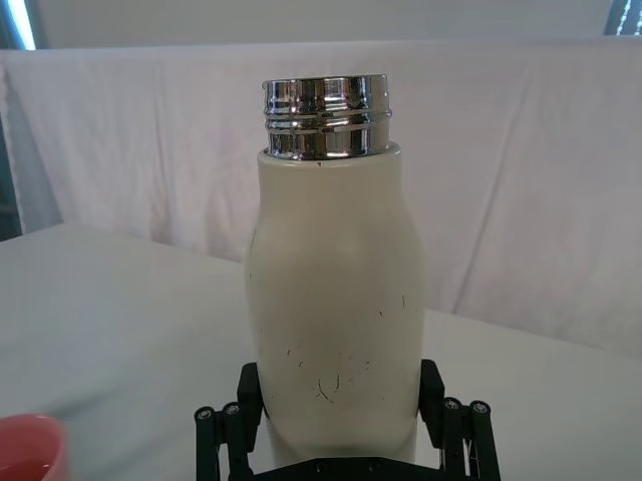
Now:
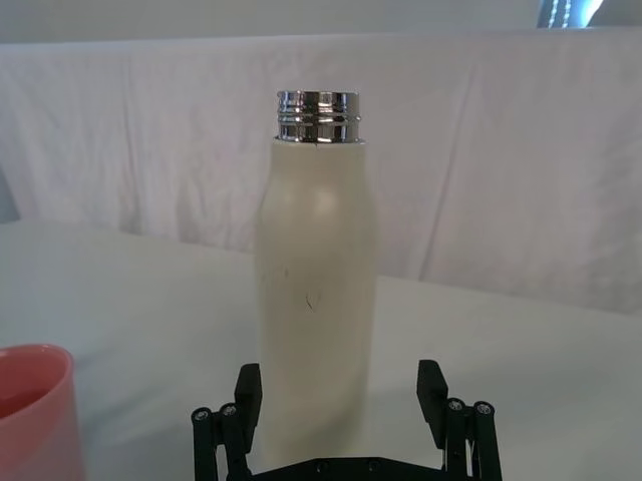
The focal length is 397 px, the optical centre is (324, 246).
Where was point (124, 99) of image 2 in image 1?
[155, 106]
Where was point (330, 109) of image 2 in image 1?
moved
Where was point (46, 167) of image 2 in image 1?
[83, 172]
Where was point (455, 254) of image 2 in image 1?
[497, 281]
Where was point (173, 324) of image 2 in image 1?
[191, 355]
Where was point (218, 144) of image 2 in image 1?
[246, 154]
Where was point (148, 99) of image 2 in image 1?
[178, 106]
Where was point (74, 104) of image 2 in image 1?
[107, 110]
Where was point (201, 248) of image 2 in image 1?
[227, 261]
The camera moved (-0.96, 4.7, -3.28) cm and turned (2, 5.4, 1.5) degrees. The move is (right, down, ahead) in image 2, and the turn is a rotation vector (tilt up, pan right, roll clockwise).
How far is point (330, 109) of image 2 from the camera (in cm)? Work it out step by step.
Same point in image 1: it moved, so can't triangulate
Depth by eye: about 17.1 cm
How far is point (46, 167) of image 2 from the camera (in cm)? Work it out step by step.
Same point in image 1: (83, 172)
Lens distortion: small
With the camera's turn undone = (83, 172) rotated by (-2, -5.4, -1.5) degrees = (28, 189)
Shift in y = 189 - 167 = 22 px
Pixels from centre = 189 - 246 = -57 px
Depth = (focal length * move down - pixels from centre * move ahead) / shift = (397 * 4.7 - (-57) * (-3.28)) / 22 = (1865.9 - 186.96) / 22 = 1678.94 / 22 = 76.3 cm
